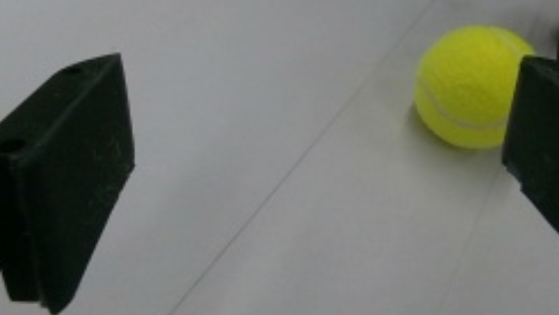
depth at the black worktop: No black worktop visible
dist the ball at 473,85 to point 26,227: 21.6 centimetres
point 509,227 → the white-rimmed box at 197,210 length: Not found
